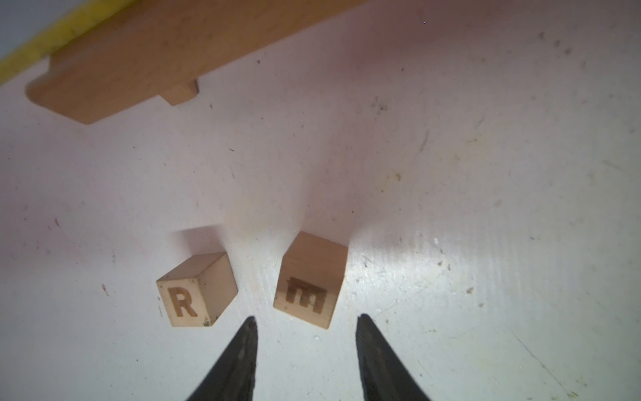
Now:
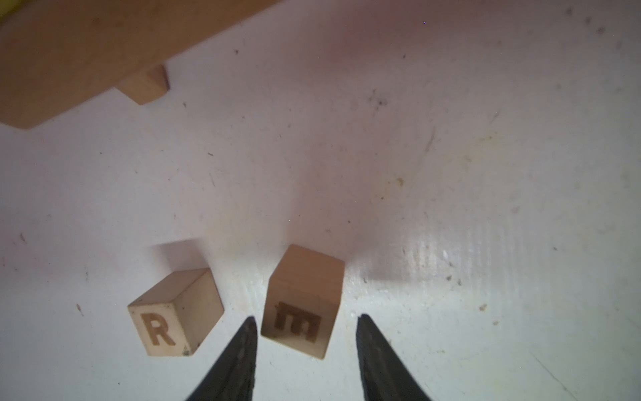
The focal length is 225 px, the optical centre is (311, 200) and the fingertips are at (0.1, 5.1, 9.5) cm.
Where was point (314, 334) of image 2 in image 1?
[320, 306]
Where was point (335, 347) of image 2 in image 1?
[337, 325]
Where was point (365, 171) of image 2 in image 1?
[367, 167]
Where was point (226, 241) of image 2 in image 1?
[242, 227]
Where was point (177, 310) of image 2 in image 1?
[200, 285]
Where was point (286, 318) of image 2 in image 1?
[297, 291]
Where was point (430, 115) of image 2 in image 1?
[425, 120]
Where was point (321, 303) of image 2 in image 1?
[326, 278]
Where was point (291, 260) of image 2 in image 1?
[301, 243]
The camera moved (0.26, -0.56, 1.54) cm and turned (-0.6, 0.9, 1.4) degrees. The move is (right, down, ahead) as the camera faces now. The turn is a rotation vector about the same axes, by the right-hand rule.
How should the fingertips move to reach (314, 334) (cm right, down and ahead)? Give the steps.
Match in image 1: (320, 306)
Lens distortion: small
Without the rotation = (320, 306) rotated by (0.6, -0.9, -1.4) degrees = (319, 303)
Parallax in y = 303 - 334 = -31 px
Pixels from centre = 303 - 200 = 103 px
Depth = (focal length * move down - pixels from centre * move ahead) / parallax = (225 * (-0.56) - 103 * 1.54) / (-31) = (-126 - 158.62) / (-31) = -284.62 / (-31) = 9.2 cm
Right of the camera: about 0.1 cm
Down from the camera: about 5.1 cm
Offset = (right, down, depth) - fingertips = (0.1, 5.1, 9.2) - (0.1, 5.1, 9.5) = (0.0, 0.0, -0.3) cm
Between the fingers? yes
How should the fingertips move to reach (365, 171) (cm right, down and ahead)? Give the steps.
Match in image 1: (367, 167)
Lens distortion: small
Without the rotation = (367, 167) rotated by (0.6, -0.9, -1.4) degrees = (363, 163)
Parallax in y = 163 - 171 = -8 px, too small to triangulate
Depth by eye: about 10.3 cm
Right of the camera = (x - centre x) * depth / focal length = (365 - 311) * 10.3 / 225 = 2.5 cm
Down from the camera = (y - centre y) * depth / focal length = (171 - 200) * 10.3 / 225 = -1.3 cm
Offset = (right, down, depth) - fingertips = (2.5, -1.3, 10.3) - (0.1, 5.1, 9.5) = (2.4, -6.4, 0.8) cm
Between the fingers? no
